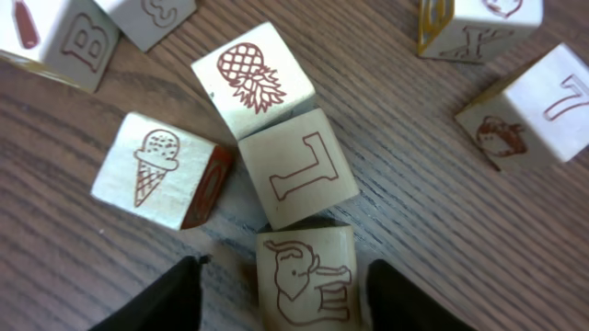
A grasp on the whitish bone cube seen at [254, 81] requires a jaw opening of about 3 centimeters.
